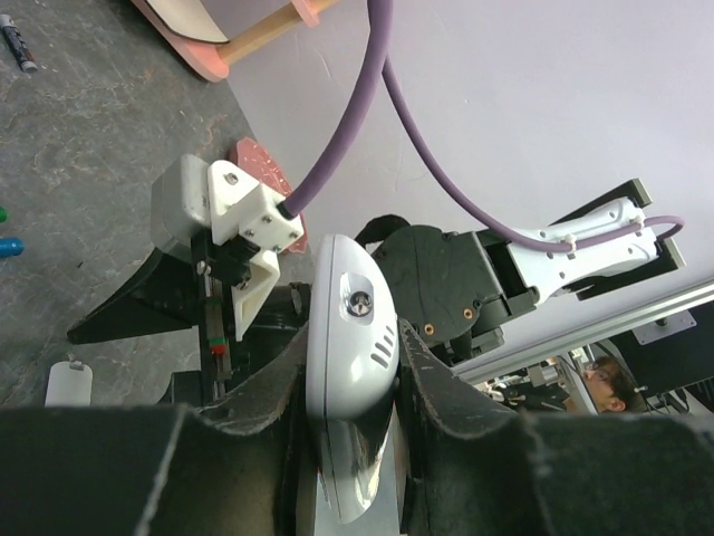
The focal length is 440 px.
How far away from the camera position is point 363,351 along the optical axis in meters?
0.087

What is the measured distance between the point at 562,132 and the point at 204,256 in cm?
75.9

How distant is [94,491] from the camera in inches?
1.19

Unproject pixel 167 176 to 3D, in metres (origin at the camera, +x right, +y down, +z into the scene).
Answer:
(-0.081, -0.038, 0.180)

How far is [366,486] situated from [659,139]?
0.863 metres

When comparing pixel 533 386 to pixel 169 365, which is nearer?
pixel 169 365

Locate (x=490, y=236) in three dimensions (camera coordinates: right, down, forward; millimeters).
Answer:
(89, -23, 307)

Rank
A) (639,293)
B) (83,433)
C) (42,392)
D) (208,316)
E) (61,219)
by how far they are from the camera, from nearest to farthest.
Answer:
(83,433) < (208,316) < (42,392) < (61,219) < (639,293)

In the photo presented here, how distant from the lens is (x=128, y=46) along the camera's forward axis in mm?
497

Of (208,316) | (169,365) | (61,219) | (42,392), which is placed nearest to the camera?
(208,316)

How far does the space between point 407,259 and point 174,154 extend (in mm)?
395

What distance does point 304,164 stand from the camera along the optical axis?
0.820 meters

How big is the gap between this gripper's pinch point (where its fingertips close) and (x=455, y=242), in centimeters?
8.7

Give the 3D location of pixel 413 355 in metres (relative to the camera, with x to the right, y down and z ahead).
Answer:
(0.012, 0.021, 0.108)

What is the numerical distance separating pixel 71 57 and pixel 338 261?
0.441 meters

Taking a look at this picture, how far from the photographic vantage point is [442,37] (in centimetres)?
74.7

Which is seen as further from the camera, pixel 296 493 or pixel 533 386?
pixel 533 386

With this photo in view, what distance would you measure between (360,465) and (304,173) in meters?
0.768

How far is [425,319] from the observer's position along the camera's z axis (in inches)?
7.73

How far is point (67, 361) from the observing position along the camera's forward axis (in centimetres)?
27.2

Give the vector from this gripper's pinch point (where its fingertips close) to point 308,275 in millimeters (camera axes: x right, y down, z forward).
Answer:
(-93, -9, 602)

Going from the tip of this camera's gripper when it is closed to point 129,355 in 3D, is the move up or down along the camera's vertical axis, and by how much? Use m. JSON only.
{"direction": "down", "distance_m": 0.045}

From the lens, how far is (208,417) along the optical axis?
0.219 ft

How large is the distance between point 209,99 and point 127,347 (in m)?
0.462

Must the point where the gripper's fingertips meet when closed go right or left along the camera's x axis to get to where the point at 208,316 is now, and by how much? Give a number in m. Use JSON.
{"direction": "left", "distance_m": 0.069}

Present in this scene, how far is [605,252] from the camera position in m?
0.355

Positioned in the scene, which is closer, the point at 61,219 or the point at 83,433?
the point at 83,433
